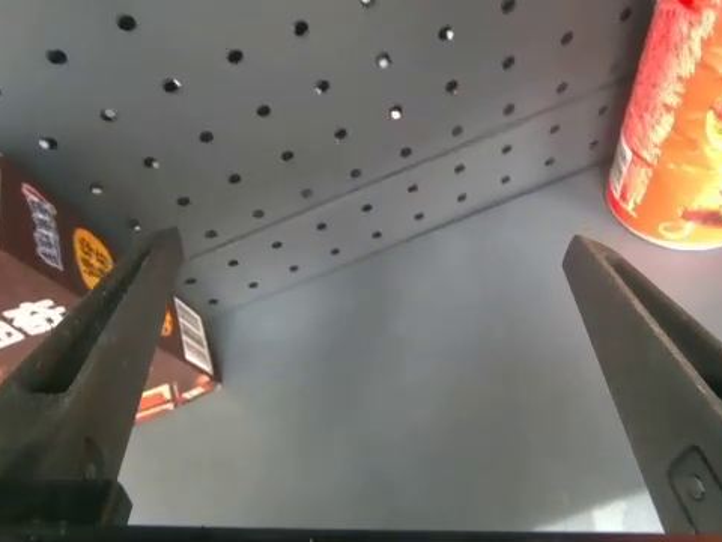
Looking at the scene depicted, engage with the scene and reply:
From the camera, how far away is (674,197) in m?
0.223

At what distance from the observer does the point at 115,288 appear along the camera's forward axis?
3.85 inches

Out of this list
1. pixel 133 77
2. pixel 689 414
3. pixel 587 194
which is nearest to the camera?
pixel 689 414

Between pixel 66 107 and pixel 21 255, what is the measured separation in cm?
5.3

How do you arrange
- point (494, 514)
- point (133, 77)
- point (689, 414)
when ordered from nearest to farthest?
point (689, 414), point (133, 77), point (494, 514)

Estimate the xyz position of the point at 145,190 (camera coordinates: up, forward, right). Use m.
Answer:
(0.033, 0.199, -0.089)

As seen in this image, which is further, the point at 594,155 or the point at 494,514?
the point at 594,155

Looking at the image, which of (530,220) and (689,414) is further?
(530,220)

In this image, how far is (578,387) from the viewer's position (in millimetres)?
228

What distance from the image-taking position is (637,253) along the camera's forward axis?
252 mm

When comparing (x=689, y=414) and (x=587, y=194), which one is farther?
(x=587, y=194)

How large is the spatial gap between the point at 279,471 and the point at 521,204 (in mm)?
191

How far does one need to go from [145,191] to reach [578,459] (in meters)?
0.215

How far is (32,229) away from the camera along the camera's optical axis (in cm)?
15.8

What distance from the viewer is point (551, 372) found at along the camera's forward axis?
9.19 inches

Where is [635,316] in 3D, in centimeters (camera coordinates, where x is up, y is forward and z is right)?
(-0.9, 10.0, 5.4)

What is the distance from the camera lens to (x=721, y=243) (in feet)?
0.790

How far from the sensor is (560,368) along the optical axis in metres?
0.234

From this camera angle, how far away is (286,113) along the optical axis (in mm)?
193

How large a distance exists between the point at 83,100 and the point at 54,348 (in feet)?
0.374

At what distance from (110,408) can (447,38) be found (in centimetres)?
17.1

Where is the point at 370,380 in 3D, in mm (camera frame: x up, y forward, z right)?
(-55, 250, 5)

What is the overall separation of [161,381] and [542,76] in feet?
0.734
